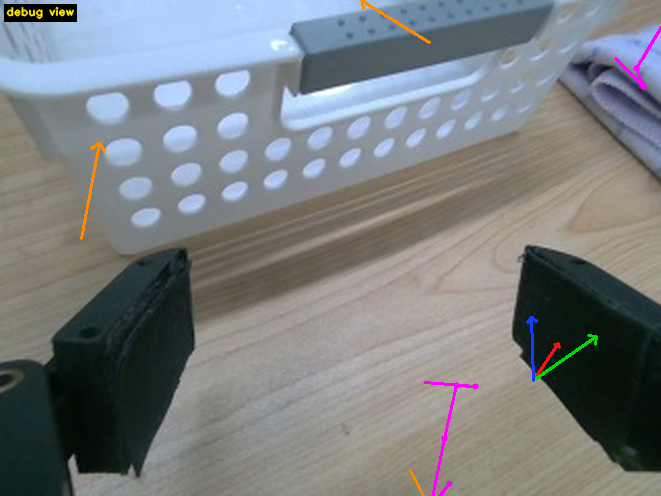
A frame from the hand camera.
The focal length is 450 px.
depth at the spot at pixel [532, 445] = 6 in
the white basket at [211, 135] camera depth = 5 in
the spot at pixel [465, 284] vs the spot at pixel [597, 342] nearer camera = the spot at pixel [597, 342]
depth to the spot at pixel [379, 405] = 6 in
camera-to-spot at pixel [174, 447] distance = 5 in
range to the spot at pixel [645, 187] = 8 in
